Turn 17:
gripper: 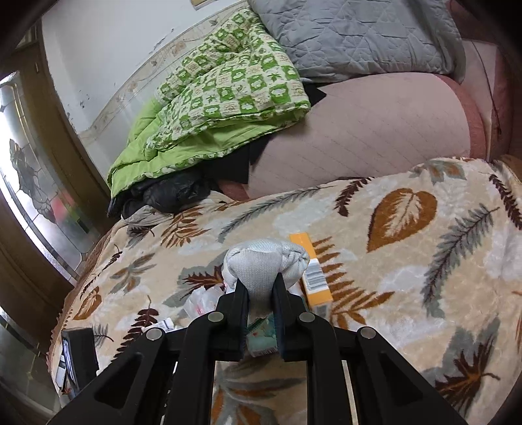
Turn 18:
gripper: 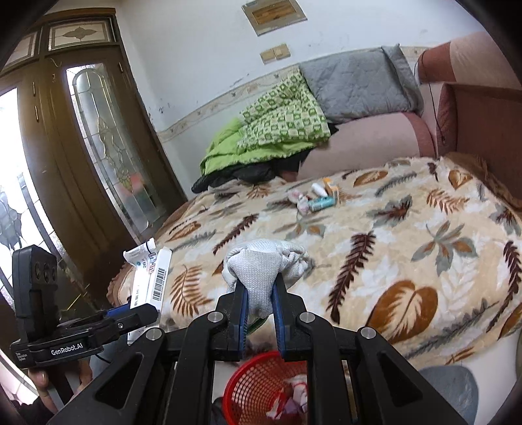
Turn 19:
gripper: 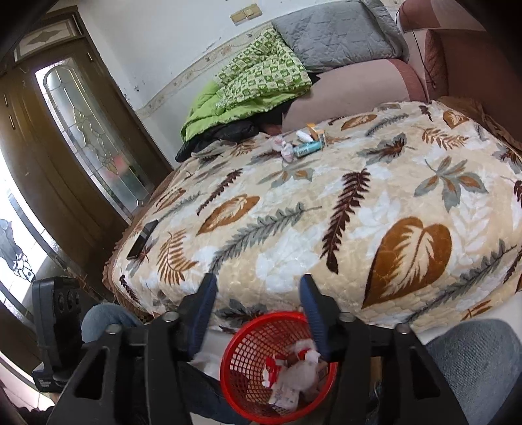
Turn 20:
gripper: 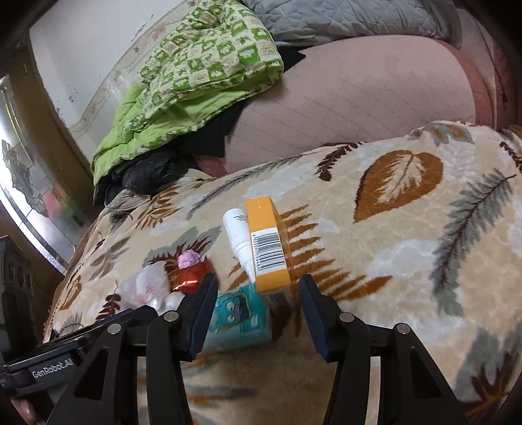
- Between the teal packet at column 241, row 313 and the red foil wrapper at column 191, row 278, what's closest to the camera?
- the teal packet
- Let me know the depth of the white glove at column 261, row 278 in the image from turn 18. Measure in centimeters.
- 11.2 cm
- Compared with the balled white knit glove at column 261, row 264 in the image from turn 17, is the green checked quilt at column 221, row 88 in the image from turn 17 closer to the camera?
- no
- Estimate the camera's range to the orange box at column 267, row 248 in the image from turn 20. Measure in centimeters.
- 15.3 cm
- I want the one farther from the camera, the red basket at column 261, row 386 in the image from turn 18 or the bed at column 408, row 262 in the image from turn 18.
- the red basket
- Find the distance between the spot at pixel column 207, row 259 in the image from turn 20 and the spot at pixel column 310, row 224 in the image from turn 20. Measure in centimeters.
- 13.2 cm
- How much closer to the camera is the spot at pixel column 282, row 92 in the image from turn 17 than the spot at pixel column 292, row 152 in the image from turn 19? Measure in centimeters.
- 19.9 cm
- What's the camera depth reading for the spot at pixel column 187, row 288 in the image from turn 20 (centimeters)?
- 19.2 cm
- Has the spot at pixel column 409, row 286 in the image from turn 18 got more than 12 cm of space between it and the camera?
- yes
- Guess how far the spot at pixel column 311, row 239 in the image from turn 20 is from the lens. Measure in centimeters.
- 19.9 cm
